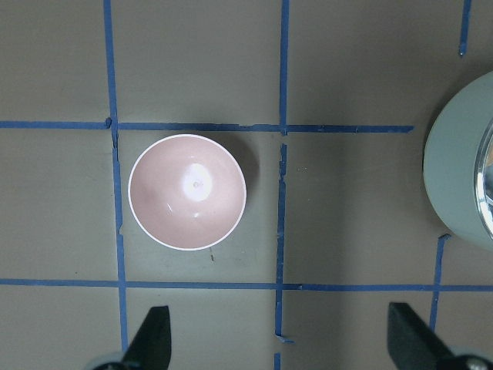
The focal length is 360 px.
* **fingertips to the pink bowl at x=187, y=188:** 37.0 cm
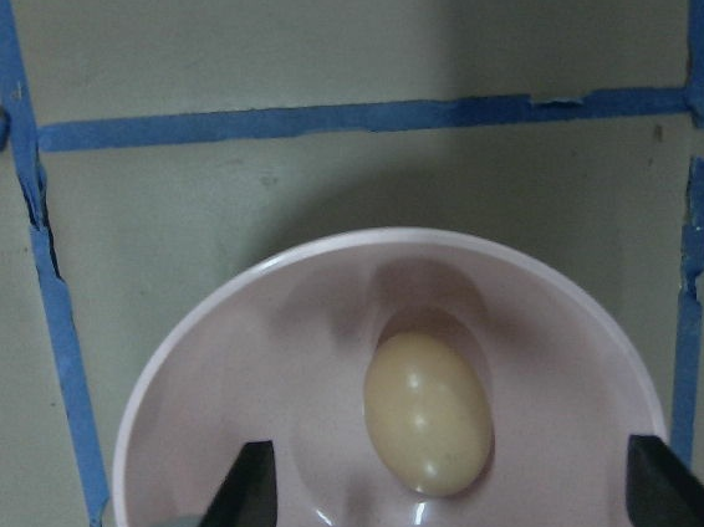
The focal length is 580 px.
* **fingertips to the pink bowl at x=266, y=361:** 7.6 cm
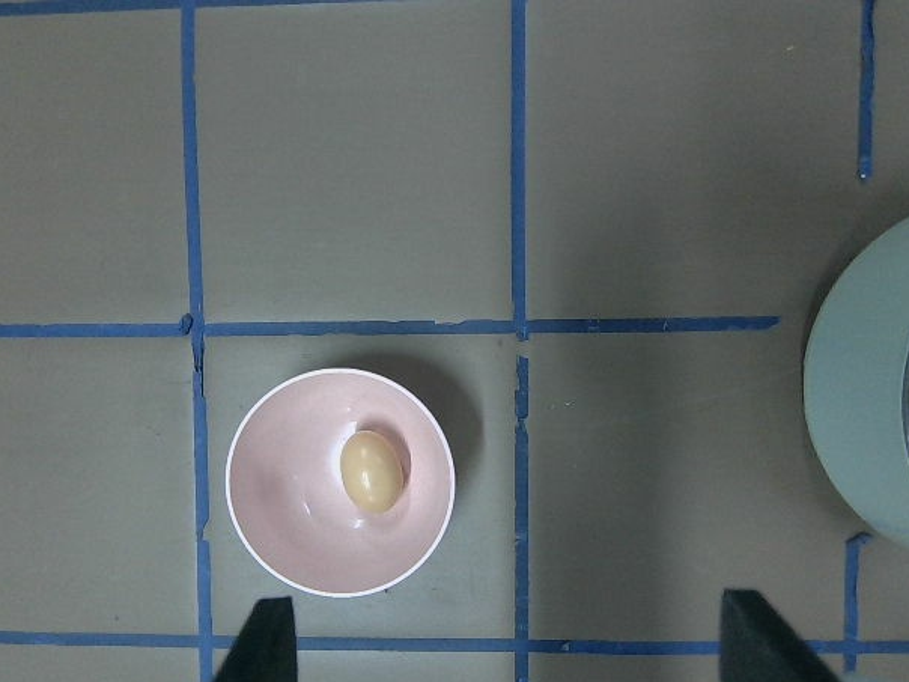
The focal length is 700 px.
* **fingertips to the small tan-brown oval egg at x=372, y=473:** 32.9 cm
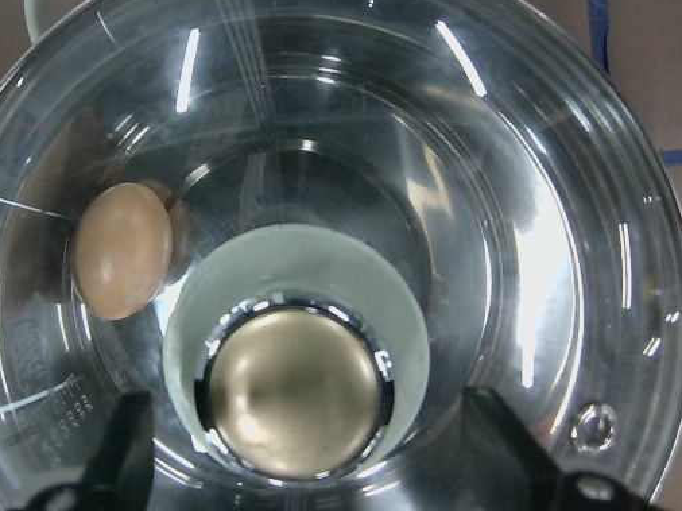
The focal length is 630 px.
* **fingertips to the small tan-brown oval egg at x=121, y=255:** 12.3 cm
